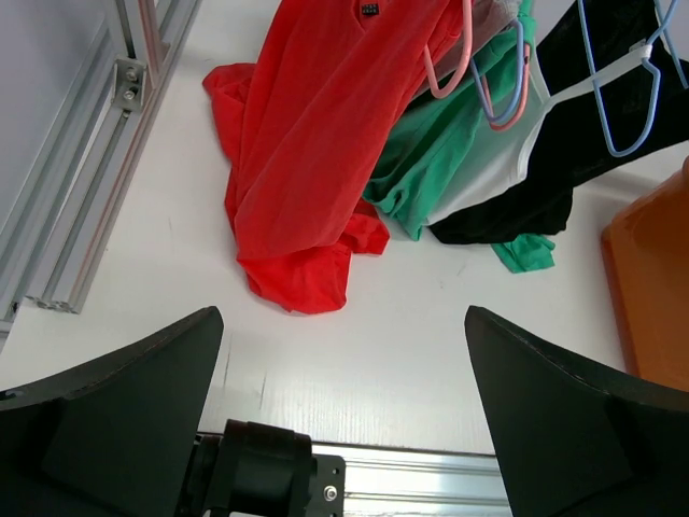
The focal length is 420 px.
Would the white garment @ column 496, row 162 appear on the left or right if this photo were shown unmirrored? Right
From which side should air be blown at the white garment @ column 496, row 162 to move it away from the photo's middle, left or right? Left
